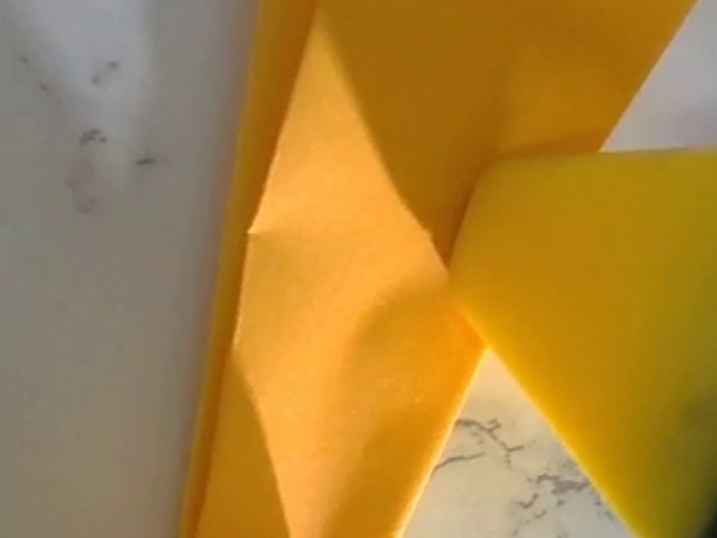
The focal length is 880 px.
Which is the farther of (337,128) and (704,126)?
(704,126)

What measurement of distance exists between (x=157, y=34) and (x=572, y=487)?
8.2 centimetres

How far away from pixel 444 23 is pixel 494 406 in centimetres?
4.6

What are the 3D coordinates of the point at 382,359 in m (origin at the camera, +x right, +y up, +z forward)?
(0.002, -0.009, 0.091)

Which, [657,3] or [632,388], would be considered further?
[657,3]

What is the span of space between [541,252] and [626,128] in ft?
0.137

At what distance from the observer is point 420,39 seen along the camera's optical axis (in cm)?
8.7

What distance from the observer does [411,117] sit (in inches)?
3.47

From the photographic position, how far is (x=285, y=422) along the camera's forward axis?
8.5 centimetres

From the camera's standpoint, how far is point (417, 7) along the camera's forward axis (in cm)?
8.6

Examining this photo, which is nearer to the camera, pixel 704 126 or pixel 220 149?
pixel 220 149

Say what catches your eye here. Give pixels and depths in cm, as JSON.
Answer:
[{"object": "paper", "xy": [357, 265], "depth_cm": 8.7}]

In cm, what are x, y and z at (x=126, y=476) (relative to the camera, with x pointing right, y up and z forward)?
(-2.1, -1.9, 7.7)

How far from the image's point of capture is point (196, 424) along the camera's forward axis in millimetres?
81

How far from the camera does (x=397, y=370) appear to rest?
9.2cm

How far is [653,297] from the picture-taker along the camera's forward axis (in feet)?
0.235

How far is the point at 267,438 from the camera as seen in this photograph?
8.4cm
